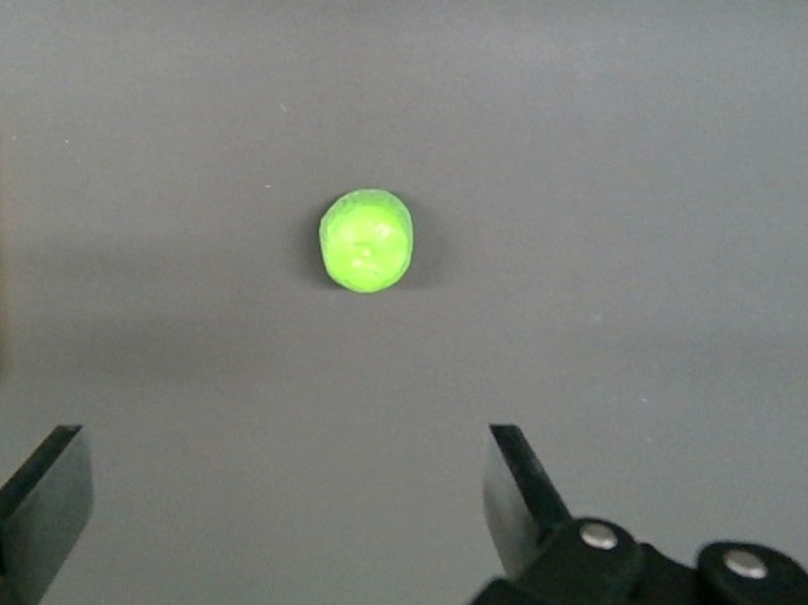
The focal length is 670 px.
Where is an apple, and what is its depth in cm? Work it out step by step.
Position in the image: (366, 238)
Edges: (366, 189), (366, 293)
Span in pixels = 293 − 189 = 104 px
True span ≈ 7.7 cm
Depth = focal length × true span / span in pixels = 670 × 7.7 / 104 = 49.6 cm
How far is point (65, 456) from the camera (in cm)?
13.8
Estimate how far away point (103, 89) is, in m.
0.528
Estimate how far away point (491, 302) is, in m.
0.554
